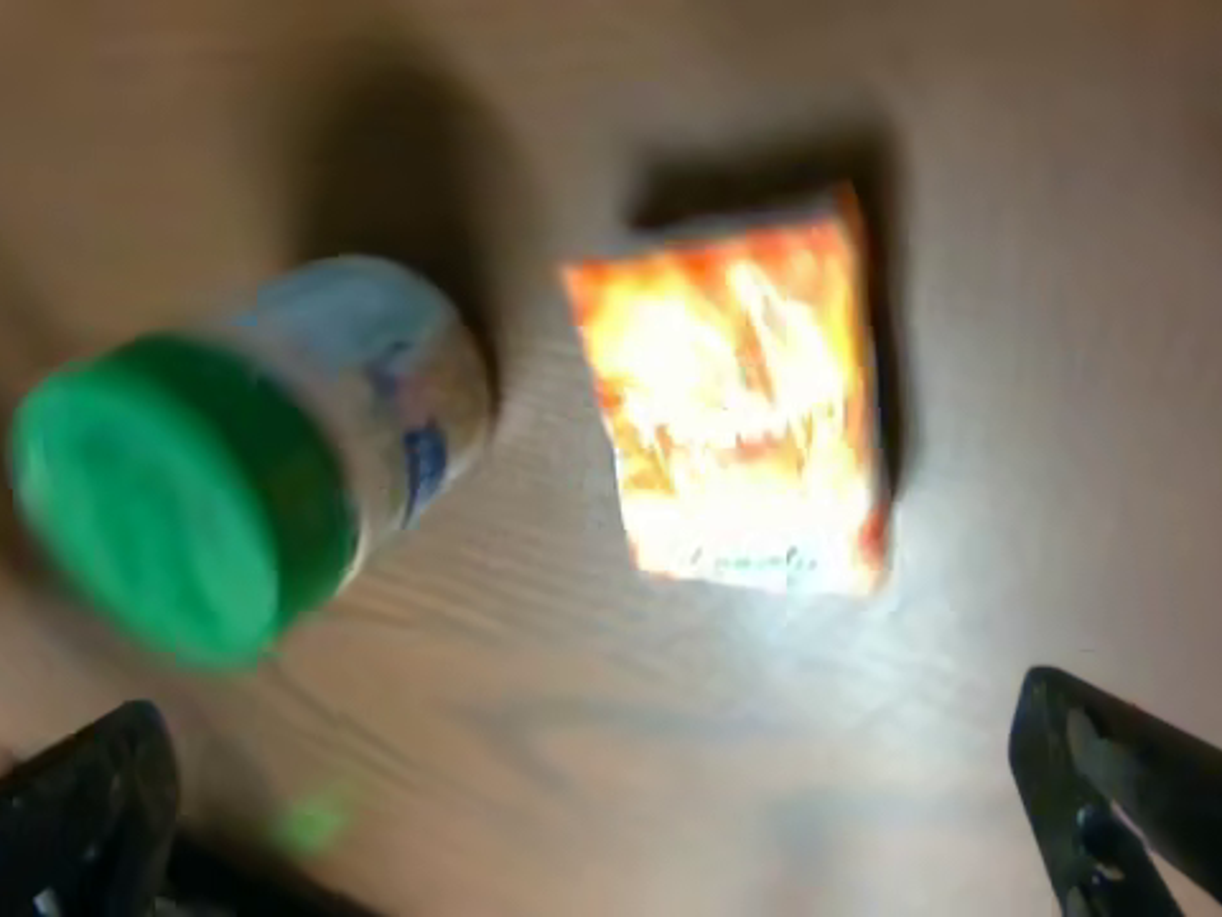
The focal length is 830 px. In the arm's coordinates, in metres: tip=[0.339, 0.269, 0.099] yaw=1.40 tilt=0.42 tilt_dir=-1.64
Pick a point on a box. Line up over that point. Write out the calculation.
Box: pixel (749, 406)
Going straight down, the gripper lands at: (745, 468)
Error right in the image ≈ 0.000 m
Error up in the image ≈ 0.013 m
Image right, in the arm's axes = (cos(yaw), sin(yaw)) = (cos(1.40), sin(1.40)) = (0.170, 0.985)
Image up, in the arm's axes = (-sin(yaw), cos(yaw)) = (-0.985, 0.170)
Move = error right × image right + error up × image up = 0.000 × (0.170, 0.985) + 0.013 × (-0.985, 0.170) = (-0.013, 0.002) m
New position = tip + move = (0.339, 0.269) + (-0.013, 0.002) = (0.326, 0.271) m
Length of the move = √((-0.013)² + 0.002²) = 0.013 m
Already lined up (within 0.02 m)? 0.013 < 0.02, so yes
